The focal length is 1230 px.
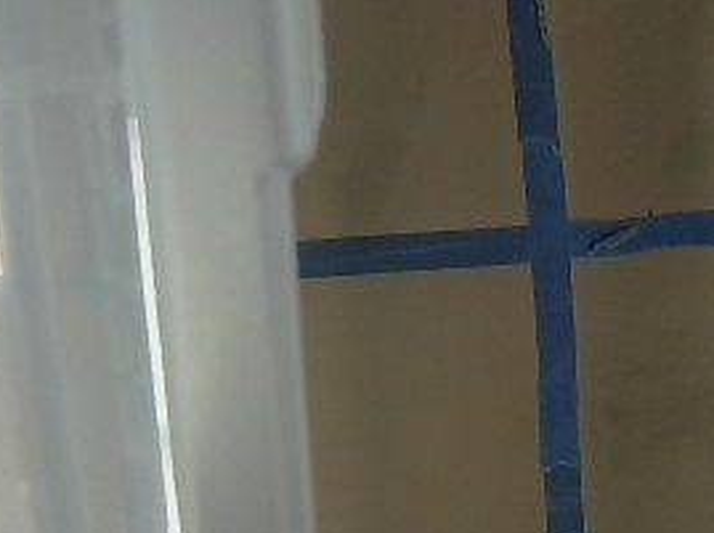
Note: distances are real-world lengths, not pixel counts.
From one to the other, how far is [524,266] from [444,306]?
22 mm

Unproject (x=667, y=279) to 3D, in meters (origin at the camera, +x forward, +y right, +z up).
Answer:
(0.297, 0.076, -0.003)

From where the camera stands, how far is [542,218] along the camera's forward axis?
297mm

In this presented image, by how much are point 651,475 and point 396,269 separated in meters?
0.09

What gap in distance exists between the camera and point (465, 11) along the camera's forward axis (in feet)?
0.94

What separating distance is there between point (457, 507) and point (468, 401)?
0.03m

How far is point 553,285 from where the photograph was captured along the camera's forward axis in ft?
0.99

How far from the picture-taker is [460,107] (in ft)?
0.96

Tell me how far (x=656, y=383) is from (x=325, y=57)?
0.12 m

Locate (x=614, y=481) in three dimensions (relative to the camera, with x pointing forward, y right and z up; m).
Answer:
(0.312, 0.066, -0.056)

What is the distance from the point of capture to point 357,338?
1.022ft

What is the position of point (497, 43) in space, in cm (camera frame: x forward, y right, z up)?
(28.8, 3.3, 5.2)

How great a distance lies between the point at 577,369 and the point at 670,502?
44 millimetres

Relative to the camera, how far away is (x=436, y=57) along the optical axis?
29.1cm

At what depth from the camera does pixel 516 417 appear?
1.022ft

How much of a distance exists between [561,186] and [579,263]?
2.0 cm

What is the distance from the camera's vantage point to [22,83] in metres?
0.27

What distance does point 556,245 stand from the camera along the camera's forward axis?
0.30m
